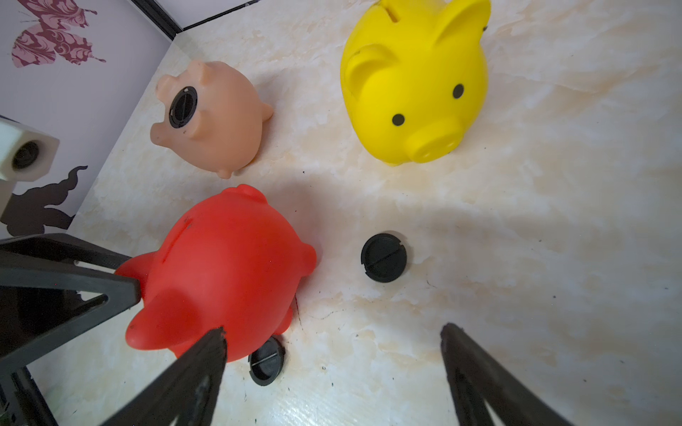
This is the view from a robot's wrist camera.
Which way is the peach piggy bank at (209, 127) from the fingertips, left or right, and how far? [cm]
Left 12.3 centimetres

Which way is the yellow piggy bank at (413, 61) from the fingertips, left or right, and how far? [cm]
Right 4.7 centimetres

Which way is the red piggy bank at (231, 262) from the fingertips, left or right, and how far? [cm]
Left 6.4 centimetres

